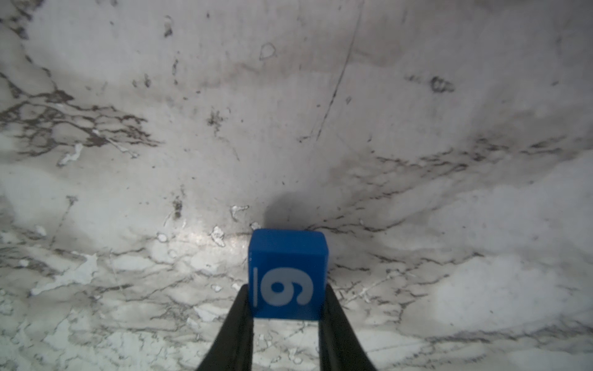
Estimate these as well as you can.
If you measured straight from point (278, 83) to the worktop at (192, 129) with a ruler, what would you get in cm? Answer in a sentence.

Between point (278, 83) and the worktop at (192, 129), the distance is 3.8 centimeters.

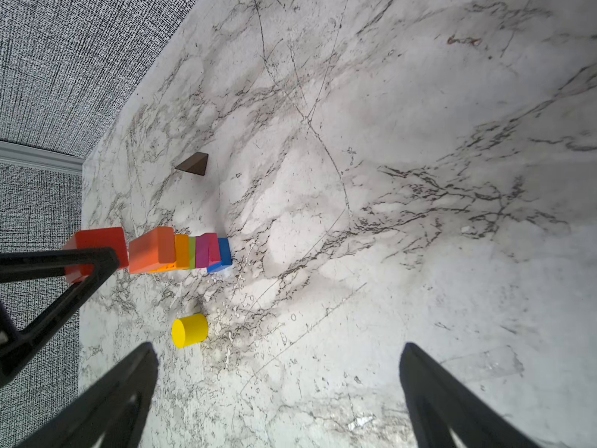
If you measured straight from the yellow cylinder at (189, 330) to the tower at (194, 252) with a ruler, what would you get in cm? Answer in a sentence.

Between the yellow cylinder at (189, 330) and the tower at (194, 252), the distance is 9.7 centimeters.

